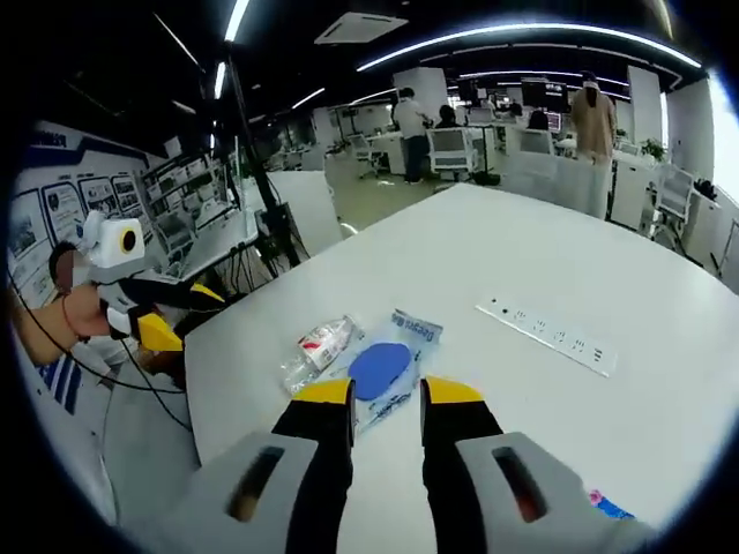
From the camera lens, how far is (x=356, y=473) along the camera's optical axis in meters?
0.222

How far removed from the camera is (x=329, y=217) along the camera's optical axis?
2.188 m

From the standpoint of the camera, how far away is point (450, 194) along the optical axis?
36.01 inches

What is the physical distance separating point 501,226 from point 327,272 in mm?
502

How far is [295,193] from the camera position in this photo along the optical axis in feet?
6.311

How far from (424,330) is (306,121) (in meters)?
5.853

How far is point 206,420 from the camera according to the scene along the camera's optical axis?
0.938ft

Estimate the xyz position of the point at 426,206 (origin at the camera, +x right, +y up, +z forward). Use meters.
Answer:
(0.157, 0.224, 0.848)

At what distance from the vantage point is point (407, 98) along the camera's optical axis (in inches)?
116.78

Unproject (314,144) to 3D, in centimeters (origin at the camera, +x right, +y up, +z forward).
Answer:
(-159.7, 288.7, 502.7)

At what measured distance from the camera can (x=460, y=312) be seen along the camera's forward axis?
0.421 meters

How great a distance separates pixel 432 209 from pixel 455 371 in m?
0.609

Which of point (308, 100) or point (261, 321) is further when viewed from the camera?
point (308, 100)

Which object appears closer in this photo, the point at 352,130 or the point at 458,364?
the point at 458,364

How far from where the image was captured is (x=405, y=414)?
28.5cm

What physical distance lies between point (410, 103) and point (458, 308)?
3552 millimetres

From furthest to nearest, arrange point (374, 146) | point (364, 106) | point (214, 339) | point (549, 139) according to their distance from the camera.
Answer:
point (364, 106)
point (374, 146)
point (549, 139)
point (214, 339)
